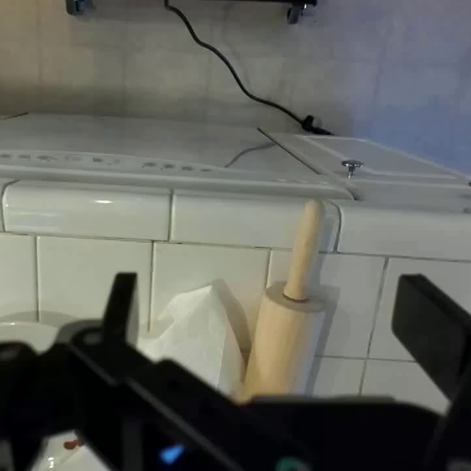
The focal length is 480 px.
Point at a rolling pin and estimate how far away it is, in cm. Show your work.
Pixel: (289, 322)
Edges: (263, 296), (324, 310)
Apparent span = √((324 − 263)² + (310 − 296)²) = 63 px
Actual span ≈ 5.5 cm
Distance = focal length × actual span ÷ apparent span = 480 × 5.5 ÷ 63 = 41.9 cm
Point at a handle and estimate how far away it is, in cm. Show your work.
Pixel: (306, 237)
Edges: (294, 300), (313, 199)
Apparent span = √((313 − 294)² + (300 − 199)²) = 103 px
Actual span ≈ 9.2 cm
Distance = focal length × actual span ÷ apparent span = 480 × 9.2 ÷ 103 = 42.9 cm
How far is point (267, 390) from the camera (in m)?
0.45
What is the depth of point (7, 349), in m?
0.11
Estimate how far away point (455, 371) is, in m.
0.13
